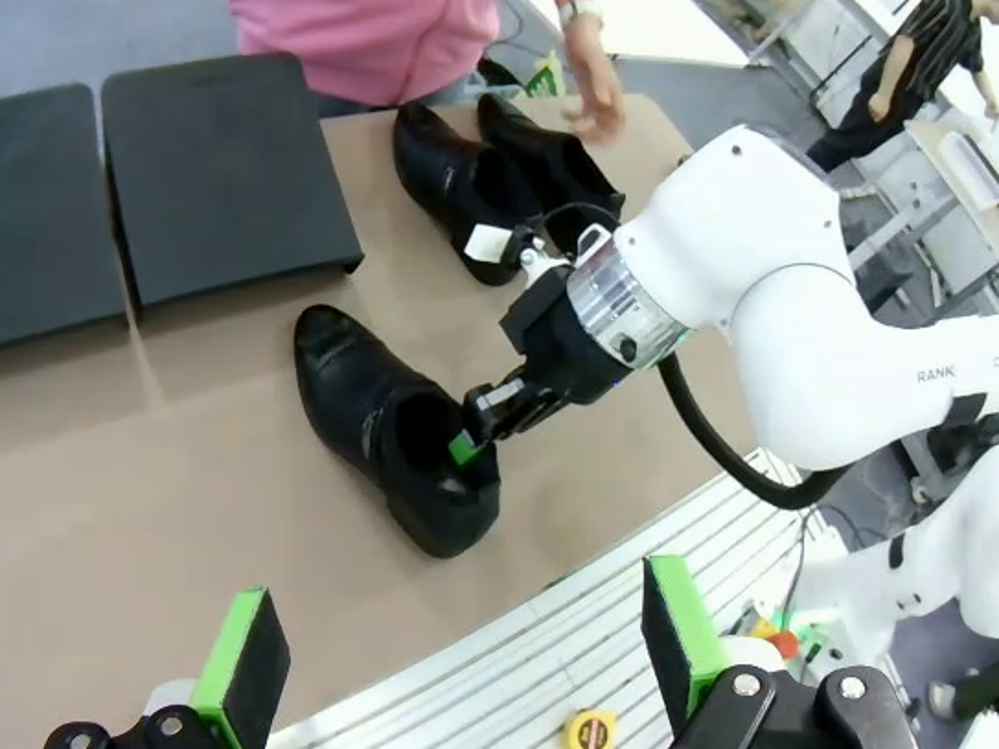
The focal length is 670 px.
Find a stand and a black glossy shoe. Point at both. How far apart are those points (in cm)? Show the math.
Stand: at (120, 188), depth ≈ 53.4 cm
Black glossy shoe: at (385, 426), depth ≈ 52.1 cm
Offset across the image ≈ 32.4 cm
Depth offset = 53.4 - 52.1 = 1.3 cm
Distance = √(offset across the image² + depth offset²) = √(32.4² + 1.3²) = 32.4 cm
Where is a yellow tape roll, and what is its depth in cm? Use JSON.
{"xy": [591, 737], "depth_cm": 67.4}
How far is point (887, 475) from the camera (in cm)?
219.6
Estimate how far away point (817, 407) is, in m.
0.33
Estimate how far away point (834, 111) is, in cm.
346.5
